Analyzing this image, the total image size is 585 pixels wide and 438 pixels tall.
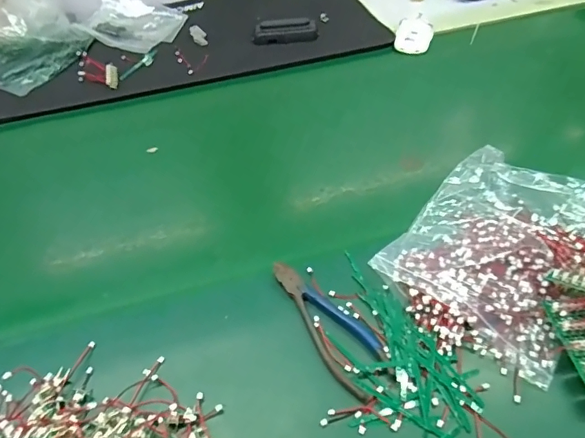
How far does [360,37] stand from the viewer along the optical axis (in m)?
0.801

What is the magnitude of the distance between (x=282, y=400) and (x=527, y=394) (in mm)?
198

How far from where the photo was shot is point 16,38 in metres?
0.730

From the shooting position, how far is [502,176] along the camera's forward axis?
1.733ft

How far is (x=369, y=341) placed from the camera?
40.4cm

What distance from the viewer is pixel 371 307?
16.79 inches

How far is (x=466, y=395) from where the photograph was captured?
1.218 feet

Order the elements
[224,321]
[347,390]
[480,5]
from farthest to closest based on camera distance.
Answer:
[480,5] > [224,321] > [347,390]

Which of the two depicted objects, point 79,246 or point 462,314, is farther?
point 79,246

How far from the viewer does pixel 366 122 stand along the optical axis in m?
0.824

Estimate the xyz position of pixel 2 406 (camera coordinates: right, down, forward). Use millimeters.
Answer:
(-237, 153, 380)

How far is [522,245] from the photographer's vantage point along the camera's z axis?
0.442m

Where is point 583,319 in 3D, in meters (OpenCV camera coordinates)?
(0.245, 0.085, 0.390)

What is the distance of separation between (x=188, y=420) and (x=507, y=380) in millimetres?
260

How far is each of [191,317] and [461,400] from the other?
24.3 cm

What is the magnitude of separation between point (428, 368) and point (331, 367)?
0.080m

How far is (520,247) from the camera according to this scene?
44.2 cm

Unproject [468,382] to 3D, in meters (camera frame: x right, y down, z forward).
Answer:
(0.144, 0.133, 0.379)

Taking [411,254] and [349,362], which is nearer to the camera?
[349,362]

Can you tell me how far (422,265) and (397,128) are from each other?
43.8cm

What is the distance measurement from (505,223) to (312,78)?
0.440 meters

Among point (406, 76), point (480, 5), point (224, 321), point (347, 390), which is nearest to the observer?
point (347, 390)

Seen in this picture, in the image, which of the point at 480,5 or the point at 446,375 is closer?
the point at 446,375
